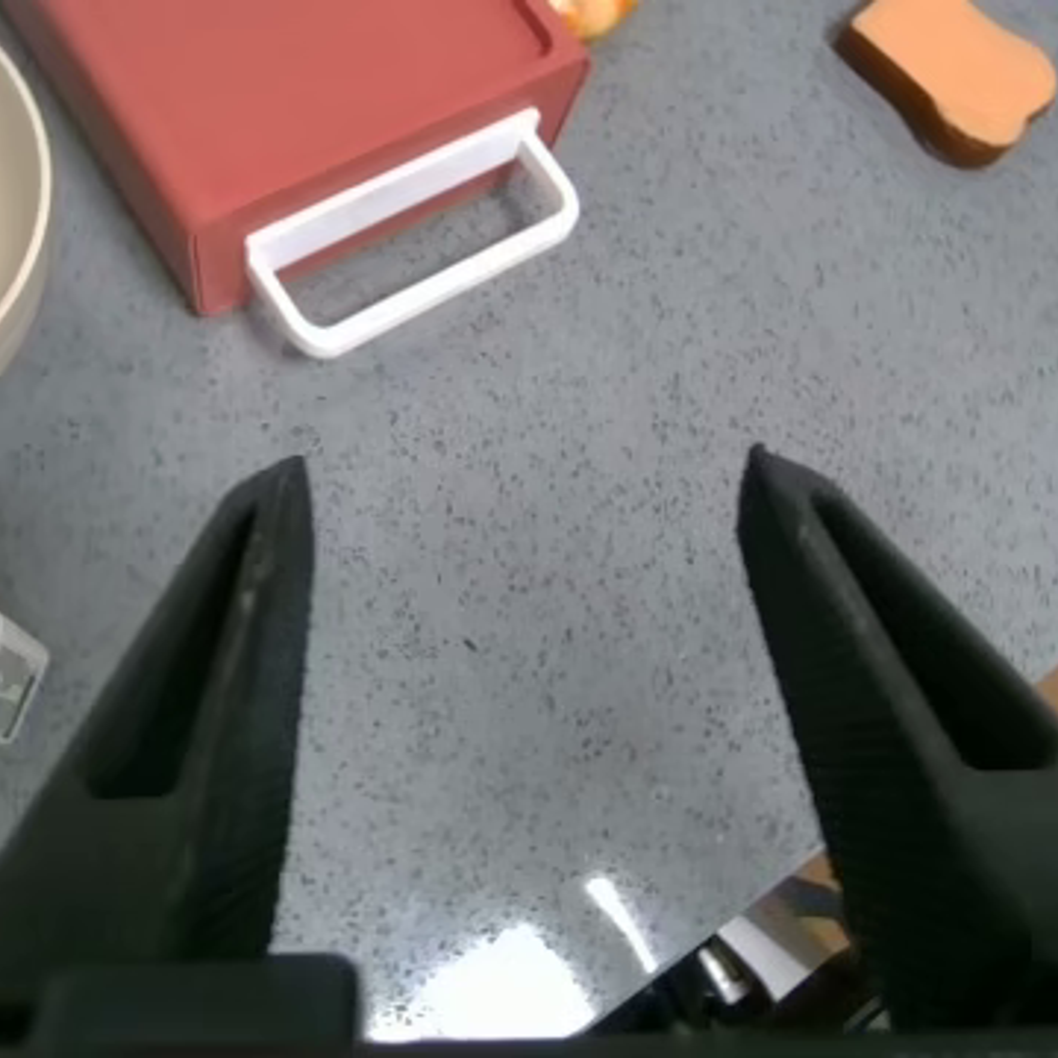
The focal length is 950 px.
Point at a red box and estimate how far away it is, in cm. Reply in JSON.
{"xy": [248, 101], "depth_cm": 38.1}
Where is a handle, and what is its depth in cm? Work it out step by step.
Pixel: (360, 207)
Endpoints: (383, 174), (444, 301)
Apparent size = sqrt((444 - 383)^2 + (301 - 174)^2) = 141 px
True size: about 5.9 cm
Distance = focal length * true size / apparent size = 950 * 5.9 / 141 = 39.8 cm
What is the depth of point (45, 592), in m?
0.385
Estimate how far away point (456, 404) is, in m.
0.442
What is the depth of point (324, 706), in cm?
39.3
